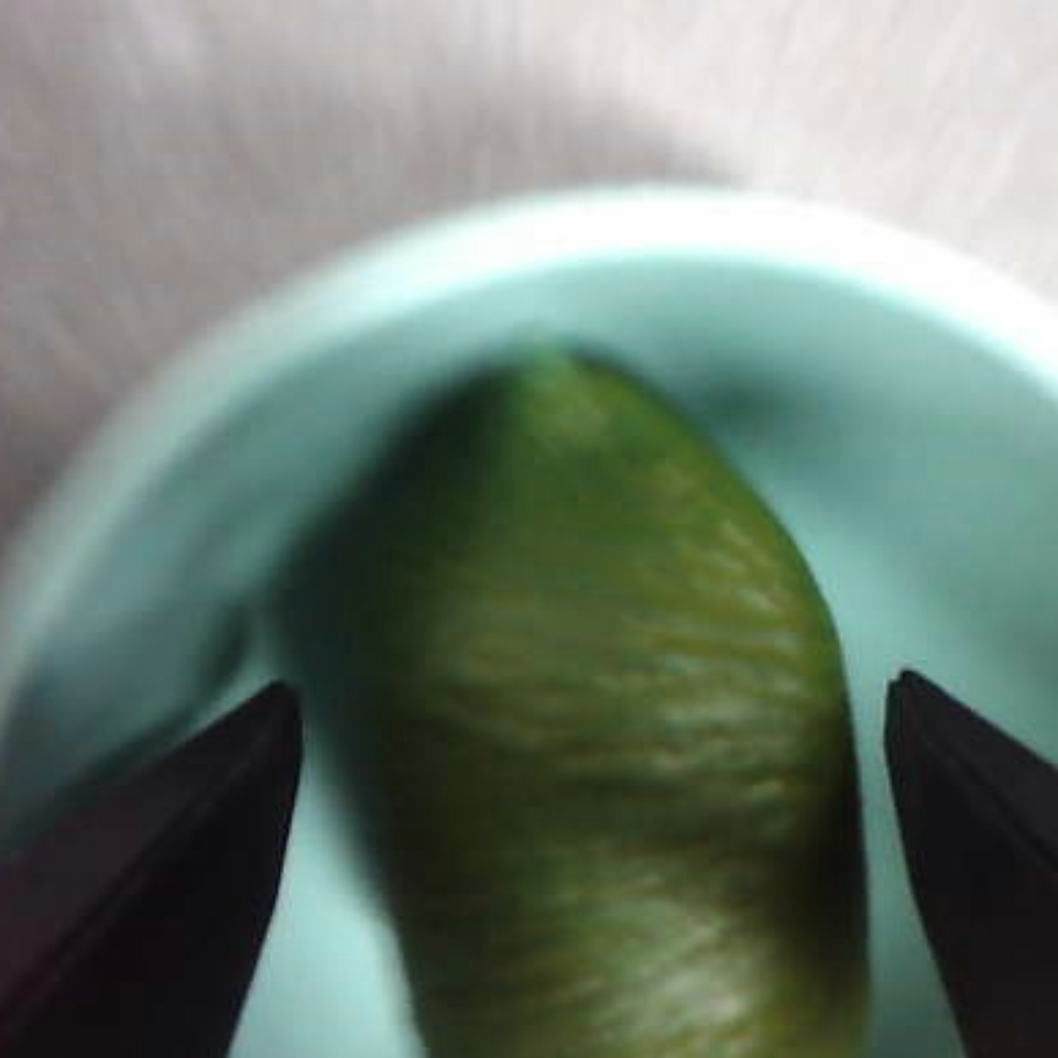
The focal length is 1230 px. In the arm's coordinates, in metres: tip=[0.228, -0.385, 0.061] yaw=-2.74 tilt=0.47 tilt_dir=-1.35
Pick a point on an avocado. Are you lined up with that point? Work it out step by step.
Avocado: pixel (606, 715)
Going straight down, the gripper lands at: (608, 713)
Offset right in the picture ≈ -0.002 m
Offset up in the picture ≈ 0.002 m
Picture right, in the arm's axes = (cos(yaw), sin(yaw)) = (cos(-2.74), sin(-2.74)) = (-0.920, -0.391)
Picture up, in the arm's axes = (-sin(yaw), cos(yaw)) = (0.391, -0.920)
Move = offset right × picture right + offset up × picture up = -0.002 × (-0.920, -0.391) + 0.002 × (0.391, -0.920) = (0.003, -0.001) m
New position = tip + move = (0.228, -0.385) + (0.003, -0.001) = (0.231, -0.386) m
Length of the move = √(0.003² + (-0.001)²) = 0.003 m
Lined up (within 0.02 m)? 0.003 < 0.02, so yes
